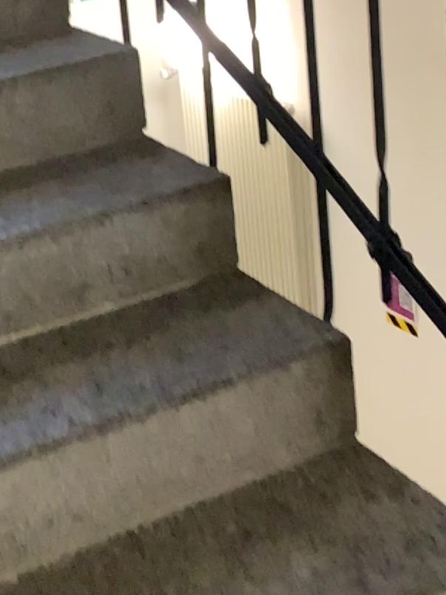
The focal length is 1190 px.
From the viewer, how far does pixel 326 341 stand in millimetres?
1628

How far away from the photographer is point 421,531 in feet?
4.75

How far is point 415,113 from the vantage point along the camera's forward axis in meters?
4.62

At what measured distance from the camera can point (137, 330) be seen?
1709mm

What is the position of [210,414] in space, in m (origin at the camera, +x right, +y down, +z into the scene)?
(-0.02, 0.14, 1.54)

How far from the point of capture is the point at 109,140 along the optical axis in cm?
199

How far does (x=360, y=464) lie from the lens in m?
1.63

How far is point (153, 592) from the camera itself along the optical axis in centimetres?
141

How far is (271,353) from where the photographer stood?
1.59 metres

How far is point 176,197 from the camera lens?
1.79m
